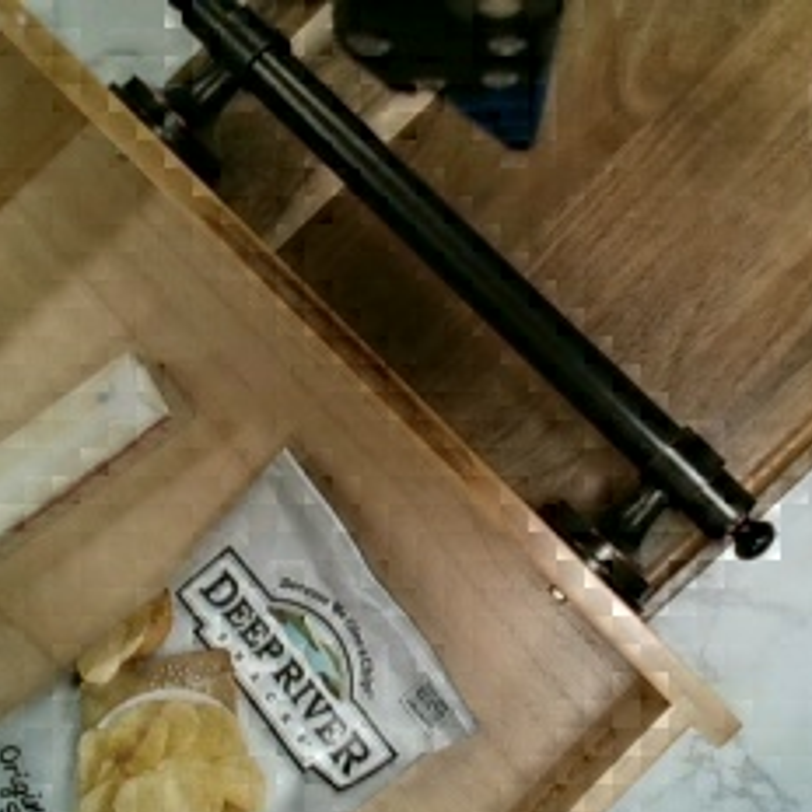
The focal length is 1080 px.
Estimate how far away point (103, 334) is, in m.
0.452
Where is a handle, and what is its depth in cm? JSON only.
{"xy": [488, 278], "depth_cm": 38.8}
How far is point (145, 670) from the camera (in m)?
0.408
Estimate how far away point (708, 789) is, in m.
0.439
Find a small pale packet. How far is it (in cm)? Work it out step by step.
Location: (22, 463)
Opposite edges: (8, 438), (53, 500)
Span in the image = sqrt((53 - 8)^2 + (500 - 438)^2) = 77 px
Real span ≈ 3.0 cm
Depth = focal length * real span / span in the image = 1080 * 3.0 / 77 = 42.1 cm
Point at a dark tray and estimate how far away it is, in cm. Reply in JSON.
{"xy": [764, 225], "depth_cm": 45.3}
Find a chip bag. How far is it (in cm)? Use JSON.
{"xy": [260, 698], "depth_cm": 40.2}
